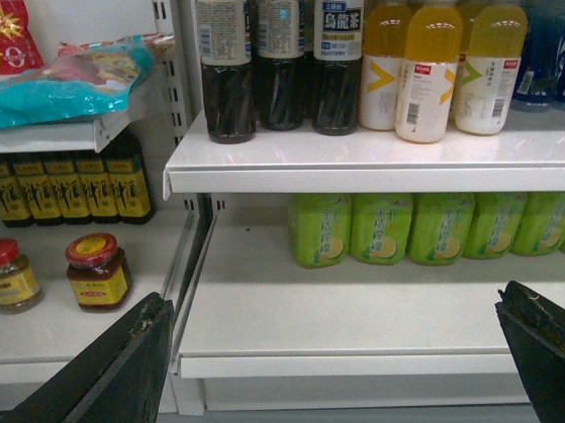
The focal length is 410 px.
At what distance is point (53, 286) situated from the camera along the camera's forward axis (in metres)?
0.709

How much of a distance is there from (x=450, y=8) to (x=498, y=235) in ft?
1.351

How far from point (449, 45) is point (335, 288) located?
1.331ft

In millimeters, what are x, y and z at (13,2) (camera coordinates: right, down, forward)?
(-439, -343, 680)

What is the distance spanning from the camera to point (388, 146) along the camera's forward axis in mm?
534

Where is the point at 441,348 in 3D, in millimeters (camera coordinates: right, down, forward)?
(228, 198, 579)

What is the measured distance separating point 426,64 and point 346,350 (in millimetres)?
400

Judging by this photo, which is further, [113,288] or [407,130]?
[113,288]

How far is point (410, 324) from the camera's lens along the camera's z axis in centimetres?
61.7

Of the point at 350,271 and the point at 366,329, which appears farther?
the point at 350,271

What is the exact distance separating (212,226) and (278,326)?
316mm

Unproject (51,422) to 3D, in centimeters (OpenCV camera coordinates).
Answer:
(-3.6, 3.3, 6.4)

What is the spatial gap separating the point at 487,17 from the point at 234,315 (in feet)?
1.794

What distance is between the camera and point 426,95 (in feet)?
1.643

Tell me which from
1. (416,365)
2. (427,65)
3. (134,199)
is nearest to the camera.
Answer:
(427,65)

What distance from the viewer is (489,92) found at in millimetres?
528

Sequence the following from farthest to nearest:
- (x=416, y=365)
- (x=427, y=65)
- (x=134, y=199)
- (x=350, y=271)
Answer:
1. (x=134, y=199)
2. (x=350, y=271)
3. (x=416, y=365)
4. (x=427, y=65)

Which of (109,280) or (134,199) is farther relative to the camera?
(134,199)

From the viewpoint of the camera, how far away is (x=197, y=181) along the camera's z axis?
1.631 feet

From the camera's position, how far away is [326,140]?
0.556 m

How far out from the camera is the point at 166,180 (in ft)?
1.605

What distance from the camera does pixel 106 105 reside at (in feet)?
1.428

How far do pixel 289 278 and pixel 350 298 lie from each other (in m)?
0.113
